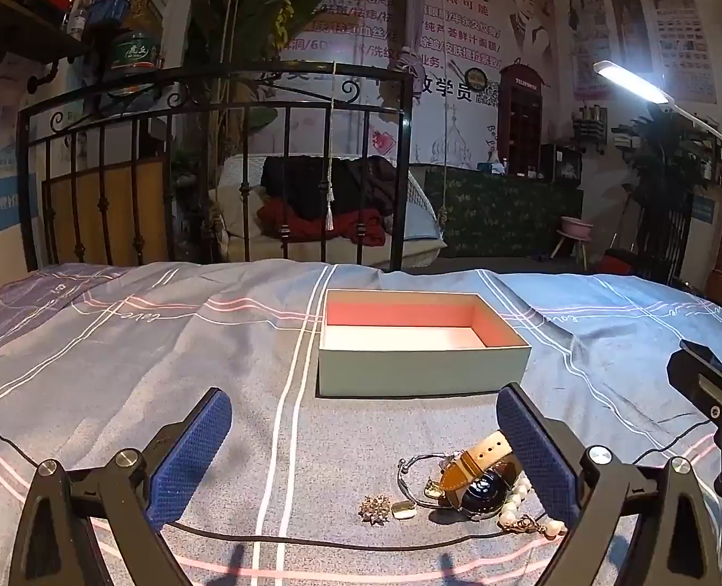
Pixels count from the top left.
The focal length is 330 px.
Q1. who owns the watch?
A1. Can't tell from the photo.

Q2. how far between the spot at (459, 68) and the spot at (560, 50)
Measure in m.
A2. The vector from the spot at (459, 68) to the spot at (560, 50) has a length of 1.48 meters.

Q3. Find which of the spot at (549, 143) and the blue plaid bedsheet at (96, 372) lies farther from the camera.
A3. Between the spot at (549, 143) and the blue plaid bedsheet at (96, 372), the one lying at greater depth is the spot at (549, 143).

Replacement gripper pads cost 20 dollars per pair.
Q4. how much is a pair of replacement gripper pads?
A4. 20 dollars

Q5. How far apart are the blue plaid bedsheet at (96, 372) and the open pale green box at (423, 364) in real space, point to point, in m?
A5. As the crow flies, the blue plaid bedsheet at (96, 372) to the open pale green box at (423, 364) is 0.33 meters.

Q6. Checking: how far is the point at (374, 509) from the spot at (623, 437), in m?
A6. The straight-line distance between the point at (374, 509) and the spot at (623, 437) is 0.23 meters.

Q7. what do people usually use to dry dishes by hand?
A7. A dish towel

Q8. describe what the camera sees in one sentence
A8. An open, empty box sits on a blue-grey bedsheet with a watch and some jewelry in front of it, between two gripper fingers, with a black metal bed frame behind.

